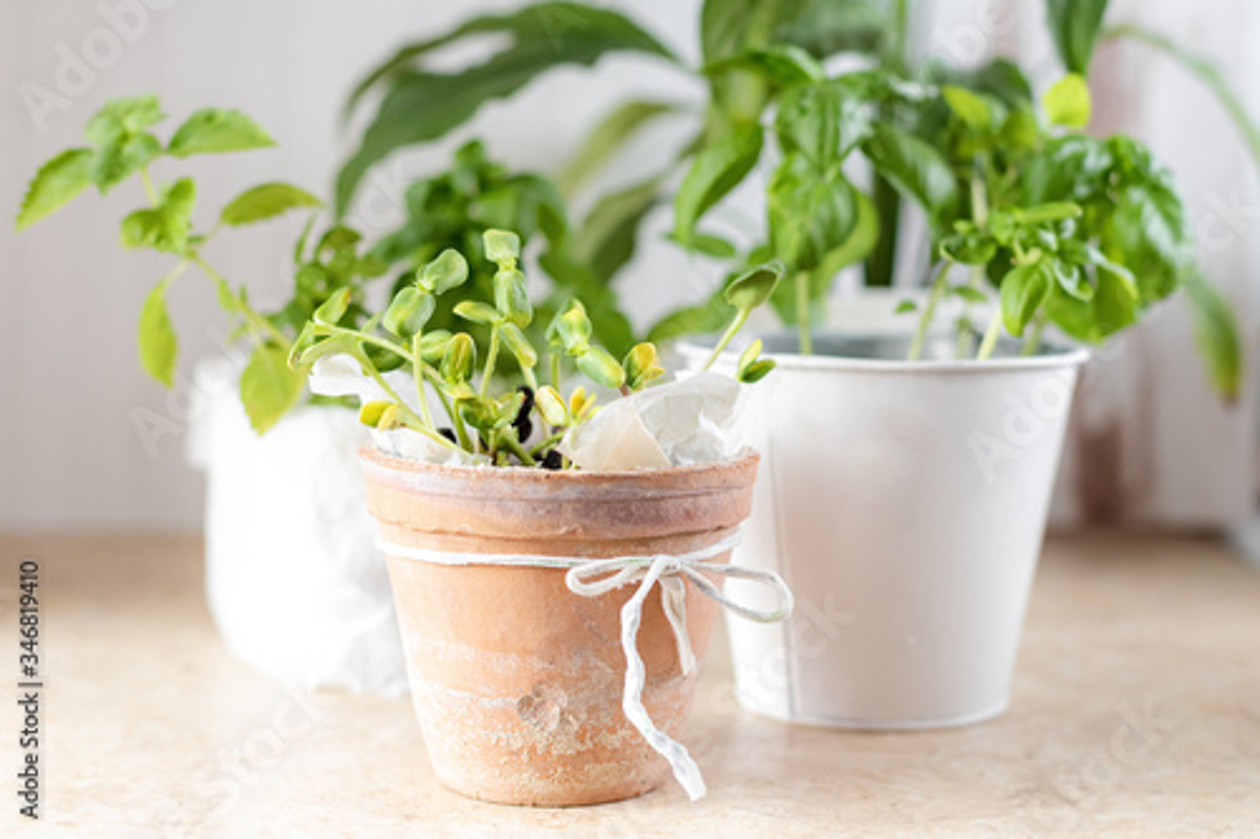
depth of the white ribbon bow: 578 millimetres
the potted green plant seen at (936, 379) depth value: 657 millimetres
the white metal bucket seen at (895, 527)–the white ribbon bow seen at (633, 616) distance: 122 millimetres
the white metal bucket z distance from camera: 666 millimetres
the point at (774, 404) depth estimate: 669 millimetres
the white bucket rim seen at (900, 366) distance from viewpoint: 654 millimetres
lens-to-terracotta clay pot seen at (535, 631) distance: 588 millimetres
the point at (606, 668) to the potted green plant seen at (936, 379) straight line: 144 millimetres
